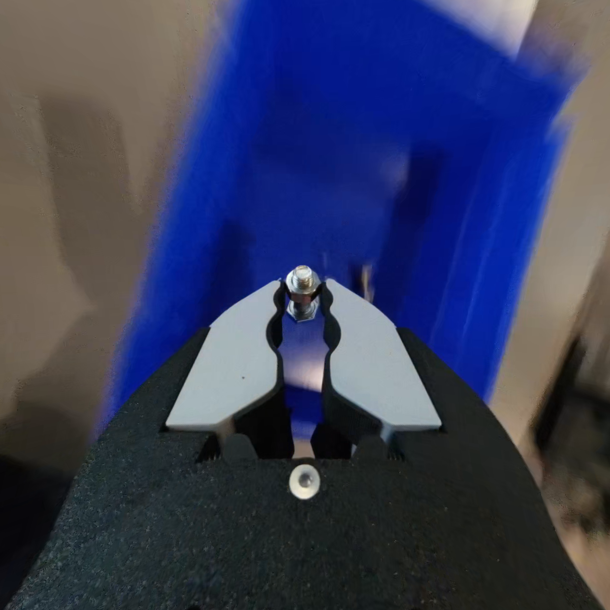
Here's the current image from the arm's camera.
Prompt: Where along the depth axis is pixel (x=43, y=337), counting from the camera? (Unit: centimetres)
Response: Estimated at 19.8cm.

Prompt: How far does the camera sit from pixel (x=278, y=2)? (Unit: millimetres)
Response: It's 164mm away.

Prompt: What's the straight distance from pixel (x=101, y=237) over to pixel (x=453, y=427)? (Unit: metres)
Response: About 0.255m, straight-line.

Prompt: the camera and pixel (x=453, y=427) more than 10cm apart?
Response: No.

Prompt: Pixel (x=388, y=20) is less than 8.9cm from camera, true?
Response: No.

